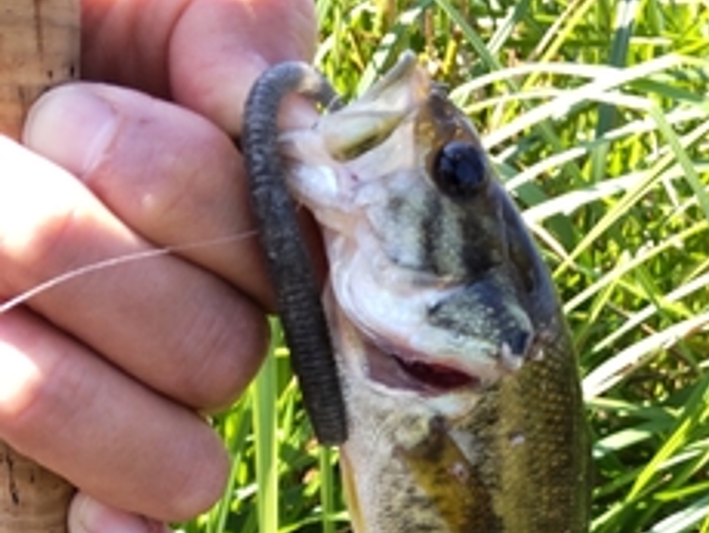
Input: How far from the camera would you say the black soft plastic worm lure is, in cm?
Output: 25.4
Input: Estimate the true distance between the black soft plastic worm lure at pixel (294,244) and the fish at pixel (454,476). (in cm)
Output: 4.4
